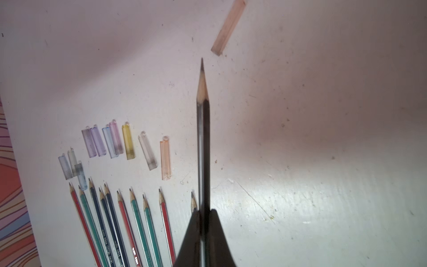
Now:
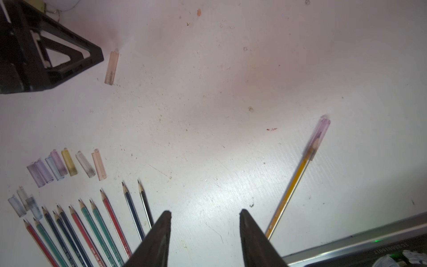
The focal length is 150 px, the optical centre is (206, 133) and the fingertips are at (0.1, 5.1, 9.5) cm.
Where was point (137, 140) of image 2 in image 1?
[230, 145]
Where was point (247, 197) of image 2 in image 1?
out of view
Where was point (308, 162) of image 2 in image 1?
out of view
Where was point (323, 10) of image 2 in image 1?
out of view
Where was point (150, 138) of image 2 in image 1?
[254, 149]
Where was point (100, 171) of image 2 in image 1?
[164, 167]
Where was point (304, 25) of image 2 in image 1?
out of view
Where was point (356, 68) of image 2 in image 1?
out of view
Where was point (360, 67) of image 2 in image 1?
out of view
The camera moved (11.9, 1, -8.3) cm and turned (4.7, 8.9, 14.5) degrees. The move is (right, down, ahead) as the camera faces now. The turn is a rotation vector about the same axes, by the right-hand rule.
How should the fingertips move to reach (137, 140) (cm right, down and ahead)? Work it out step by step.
Match in image 1: (230, 145)
Lens distortion: small
With the camera's turn undone = (230, 145) rotated by (-4.7, -8.9, -14.5) degrees = (211, 154)
Shift in x = 211 - 137 = 74 px
Pixels from centre = 211 - 206 = 5 px
Depth = (focal length * move right - pixels from centre * move ahead) / shift = (150 * 11.9 - 5 * (-8.3)) / 74 = (1785 - (-41.5)) / 74 = 1826.5 / 74 = 24.7 cm
Right of the camera = (x - centre x) * depth / focal length = (137 - 206) * 24.7 / 150 = -11.4 cm
Down from the camera = (y - centre y) * depth / focal length = (140 - 133) * 24.7 / 150 = 1.2 cm
From the fingertips = (right, down, depth) - fingertips = (-11.4, 1.2, 24.7) - (0.1, 5.1, 9.5) = (-11.5, -3.9, 15.2) cm
Would closing now pinch that exact spot? no
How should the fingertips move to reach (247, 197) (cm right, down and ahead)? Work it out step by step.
Match in image 1: out of view, so can't triangulate
Estimated depth ≈ 21.3 cm
Right of the camera ≈ 5.8 cm
Down from the camera ≈ 8.5 cm
From the fingertips = (right, down, depth) - fingertips = (5.8, 8.5, 21.3) - (0.1, 5.1, 9.5) = (5.7, 3.4, 11.8) cm
Would closing now pinch that exact spot? no
